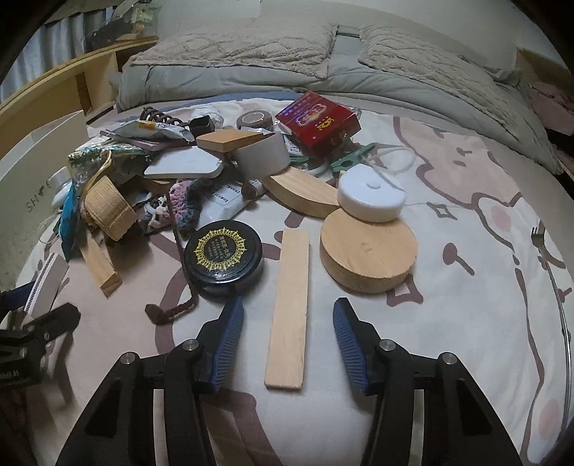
To fit around the long wooden block at 286,355, the fingers should spread 0.6 inches.
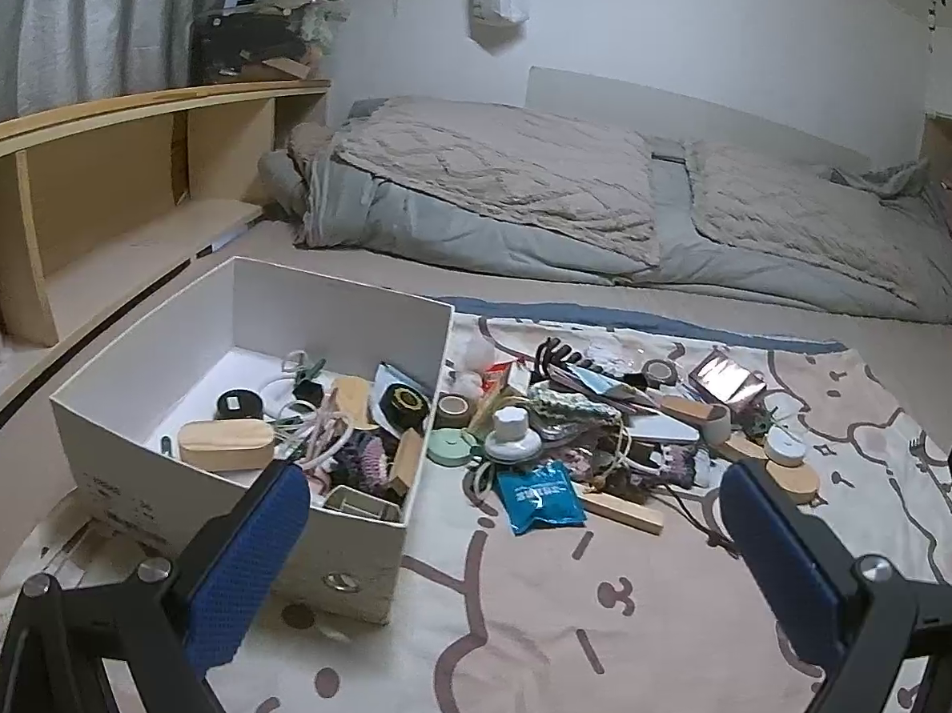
To fit around the blue sachet at 535,496, the fingers should spread 2.5 inches.
